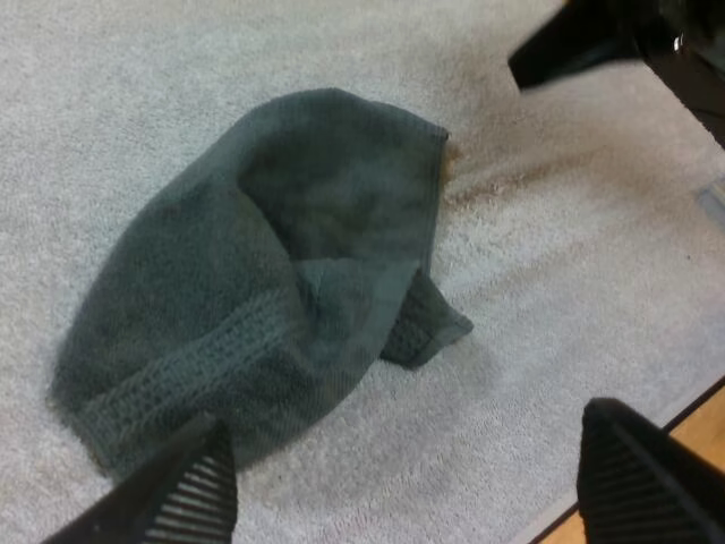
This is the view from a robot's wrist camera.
Please compute the straight-line distance between the towel near x=284, y=285 and the point at x=457, y=299. Give it in m. Roughly is fine. Number only. 0.12
Looking at this photo, what's the depth of the towel near x=284, y=285 (m)? Roughly is fine. Number only. 0.40
How far is the point at x=638, y=265 from the point at x=583, y=108 (m)? Roughly is fine. Number only. 0.17
I want to know how far the point at x=148, y=317 is from the camera. Give it in m. Roughly is fine. Number only. 0.37
Give the depth of the point at x=638, y=265 relative to the camera. Give it in m. Roughly is fine. Number only. 0.53
depth of the point at x=146, y=426
Give it in m. Roughly is fine. Number only. 0.34
Give me the depth of the point at x=546, y=62. Give it in m. Roughly is fine. Number only. 0.38
distance from the point at x=148, y=317 to the point at x=546, y=62 (m)? Roughly is fine. Number only. 0.25
